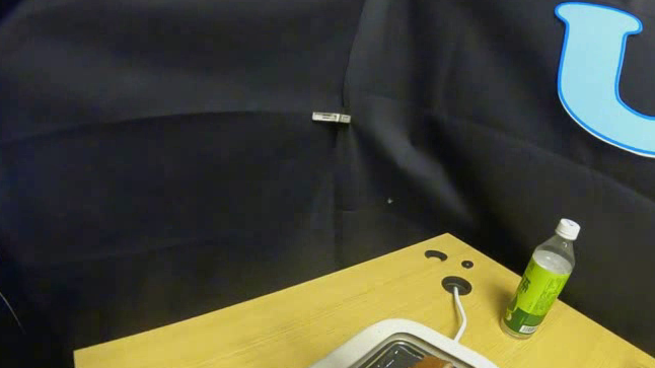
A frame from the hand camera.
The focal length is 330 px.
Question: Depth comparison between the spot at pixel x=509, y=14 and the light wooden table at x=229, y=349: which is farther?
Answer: the spot at pixel x=509, y=14

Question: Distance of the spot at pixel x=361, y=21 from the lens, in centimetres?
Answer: roughly 79.5 centimetres

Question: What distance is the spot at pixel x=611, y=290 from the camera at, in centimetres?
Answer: roughly 41.6 centimetres

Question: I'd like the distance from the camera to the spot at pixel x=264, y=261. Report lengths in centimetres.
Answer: roughly 84.3 centimetres

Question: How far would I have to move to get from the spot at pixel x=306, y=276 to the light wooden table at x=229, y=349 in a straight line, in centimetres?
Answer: roughly 58.6 centimetres

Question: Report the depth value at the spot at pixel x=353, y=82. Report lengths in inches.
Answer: roughly 33.5 inches

